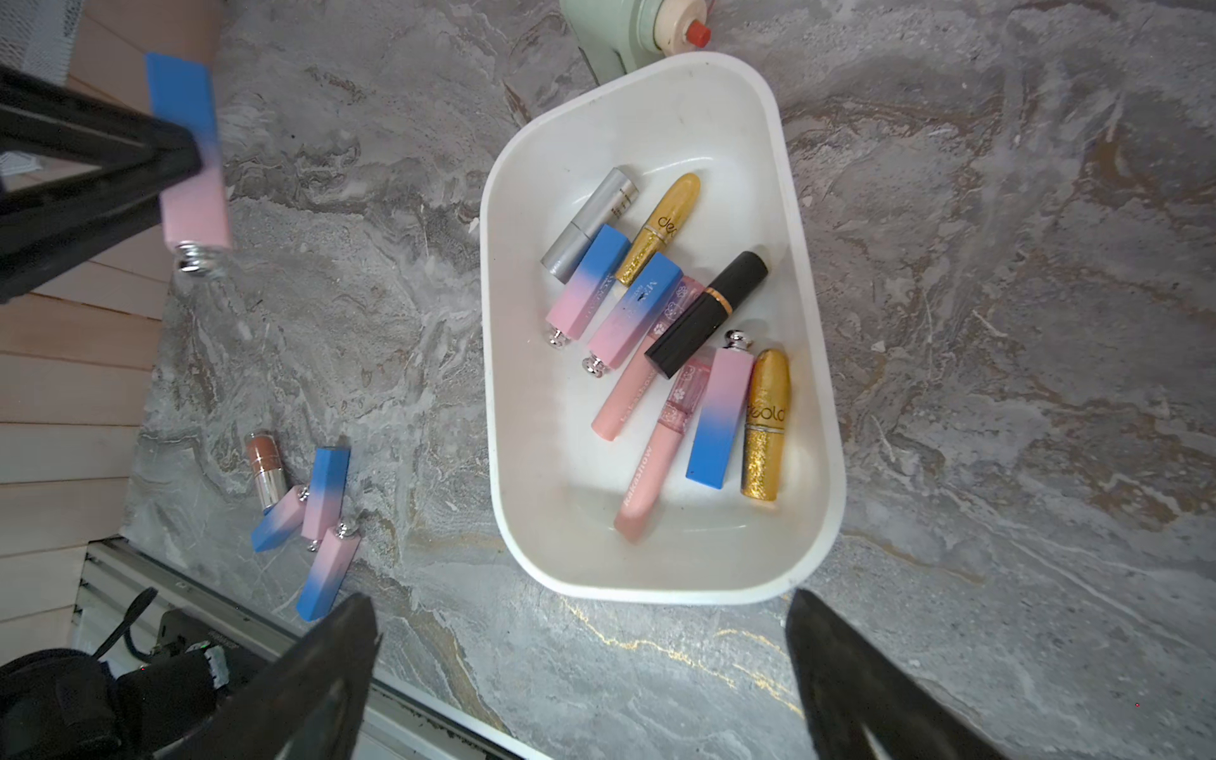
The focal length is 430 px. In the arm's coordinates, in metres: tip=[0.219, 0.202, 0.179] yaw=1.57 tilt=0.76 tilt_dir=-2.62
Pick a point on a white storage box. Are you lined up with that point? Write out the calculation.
White storage box: pixel (681, 117)
Going straight down, the gripper lands at: (711, 522)
Gap right in the picture ≈ -0.002 m
Gap up in the picture ≈ 0.215 m
Picture right, in the arm's axes = (cos(yaw), sin(yaw)) = (cos(1.57), sin(1.57)) = (0.001, 1.000)
Picture up, in the arm's axes = (-sin(yaw), cos(yaw)) = (-1.000, 0.001)
Move = gap right × picture right + gap up × picture up = -0.002 × (0.001, 1.000) + 0.215 × (-1.000, 0.001) = (-0.215, -0.002) m
New position = tip + move = (0.219, 0.202) + (-0.215, -0.002) = (0.004, 0.200) m
Distance to move = √((-0.215)² + (-0.002)²) = 0.215 m
Lined up (within 0.02 m)? 0.215 ≥ 0.02, so no
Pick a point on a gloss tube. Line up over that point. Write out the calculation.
Gloss tube: pixel (614, 194)
Going straight down, the gripper lands at: (711, 522)
Gap right in the picture ≈ -0.049 m
Gap up in the picture ≈ 0.189 m
Picture right, in the arm's axes = (cos(yaw), sin(yaw)) = (cos(1.57), sin(1.57)) = (0.001, 1.000)
Picture up, in the arm's axes = (-sin(yaw), cos(yaw)) = (-1.000, 0.001)
Move = gap right × picture right + gap up × picture up = -0.049 × (0.001, 1.000) + 0.189 × (-1.000, 0.001) = (-0.189, -0.049) m
New position = tip + move = (0.219, 0.202) + (-0.189, -0.049) = (0.030, 0.153) m
Distance to move = √((-0.189)² + (-0.049)²) = 0.195 m
Lined up to begin with (within 0.02 m)? 0.195 ≥ 0.02, so no
